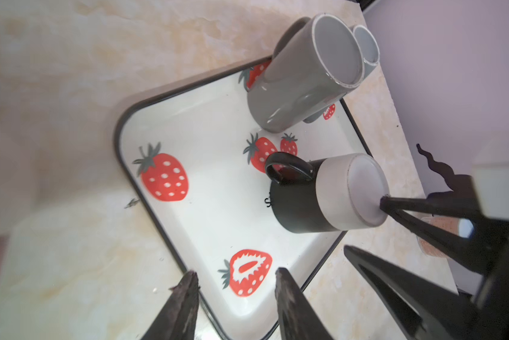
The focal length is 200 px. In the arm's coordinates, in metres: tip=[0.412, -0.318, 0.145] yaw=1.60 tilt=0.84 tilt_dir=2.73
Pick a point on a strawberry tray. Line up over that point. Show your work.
Strawberry tray: at (194, 148)
Going straight down, the gripper lands at: (183, 256)
Offset right in the image: about 0.009 m
Offset up in the image: about 0.107 m
Image right, in the arm's axes = (cos(yaw), sin(yaw)) = (cos(1.60), sin(1.60)) = (-0.029, 1.000)
Image up, in the arm's axes = (-sin(yaw), cos(yaw)) = (-1.000, -0.029)
Move = offset right * image right + offset up * image up = 0.009 * (-0.029, 1.000) + 0.107 * (-1.000, -0.029) = (-0.107, 0.006) m
New position = tip + move = (0.412, -0.318) + (-0.107, 0.006) = (0.305, -0.312) m
Distance to move = sqrt((-0.107)^2 + 0.006^2) = 0.107 m
Already lined up (within 0.02 m)? 0.107 >= 0.02, so no
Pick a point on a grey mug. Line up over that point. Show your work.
Grey mug: at (314, 70)
Going straight down, the gripper lands at: (183, 256)
Offset right in the image: about 0.091 m
Offset up in the image: about 0.153 m
Image right, in the arm's axes = (cos(yaw), sin(yaw)) = (cos(1.60), sin(1.60)) = (-0.029, 1.000)
Image up, in the arm's axes = (-sin(yaw), cos(yaw)) = (-1.000, -0.029)
Move = offset right * image right + offset up * image up = 0.091 * (-0.029, 1.000) + 0.153 * (-1.000, -0.029) = (-0.156, 0.087) m
New position = tip + move = (0.412, -0.318) + (-0.156, 0.087) = (0.256, -0.231) m
Distance to move = sqrt((-0.156)^2 + 0.087^2) = 0.179 m
Already lined up (within 0.02 m)? 0.179 >= 0.02, so no
